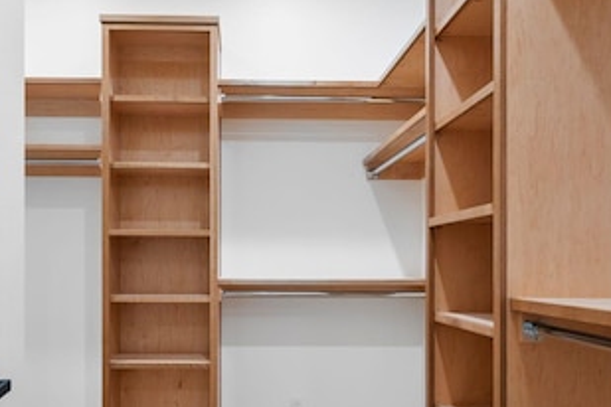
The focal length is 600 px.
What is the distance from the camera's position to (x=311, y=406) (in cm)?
329

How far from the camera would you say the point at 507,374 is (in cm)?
156

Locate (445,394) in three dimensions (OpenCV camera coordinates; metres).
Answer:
(0.50, 0.69, 2.12)

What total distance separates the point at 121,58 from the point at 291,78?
94cm

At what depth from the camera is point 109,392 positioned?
9.31ft

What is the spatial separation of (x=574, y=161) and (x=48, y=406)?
9.54 ft

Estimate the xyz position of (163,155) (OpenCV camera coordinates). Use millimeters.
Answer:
(-790, -259, 3262)

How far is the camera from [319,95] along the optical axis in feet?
10.7

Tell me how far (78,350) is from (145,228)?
82 cm

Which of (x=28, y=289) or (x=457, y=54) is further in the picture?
(x=28, y=289)

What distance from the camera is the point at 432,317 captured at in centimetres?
215

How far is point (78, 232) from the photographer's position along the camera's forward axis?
3274 millimetres

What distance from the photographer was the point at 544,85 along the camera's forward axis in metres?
1.63

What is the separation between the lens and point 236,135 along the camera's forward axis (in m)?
3.39

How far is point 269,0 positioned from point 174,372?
2146mm

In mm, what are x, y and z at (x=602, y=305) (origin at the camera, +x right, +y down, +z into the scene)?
(634, 225, 1330)

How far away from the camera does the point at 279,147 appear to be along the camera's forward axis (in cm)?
342

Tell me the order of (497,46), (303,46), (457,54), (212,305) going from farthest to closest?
1. (303,46)
2. (212,305)
3. (457,54)
4. (497,46)

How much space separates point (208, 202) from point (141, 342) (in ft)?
2.78

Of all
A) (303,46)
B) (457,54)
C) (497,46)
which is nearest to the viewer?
(497,46)

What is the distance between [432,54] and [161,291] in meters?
1.83

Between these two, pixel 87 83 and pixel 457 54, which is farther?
pixel 87 83

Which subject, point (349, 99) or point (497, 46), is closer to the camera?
point (497, 46)
